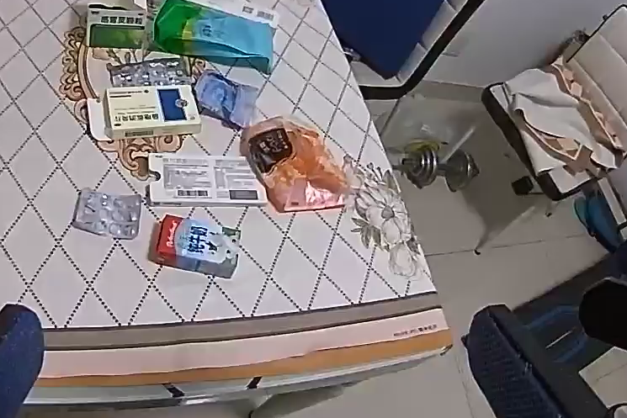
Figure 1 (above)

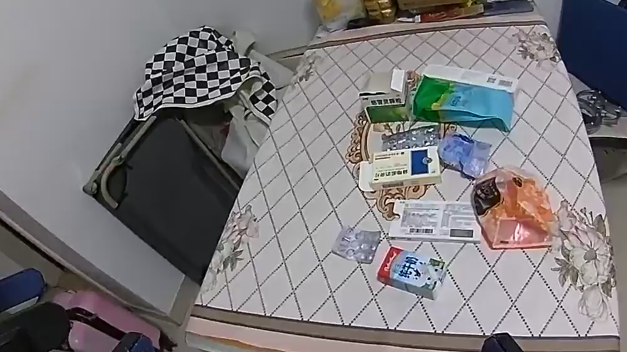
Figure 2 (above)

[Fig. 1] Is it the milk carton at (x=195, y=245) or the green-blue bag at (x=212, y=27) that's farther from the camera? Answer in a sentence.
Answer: From the camera's viewpoint, the farther of the milk carton at (x=195, y=245) and the green-blue bag at (x=212, y=27) is the green-blue bag.
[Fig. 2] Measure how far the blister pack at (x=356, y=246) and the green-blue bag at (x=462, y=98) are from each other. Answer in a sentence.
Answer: The distance from the blister pack at (x=356, y=246) to the green-blue bag at (x=462, y=98) is 35.7 cm.
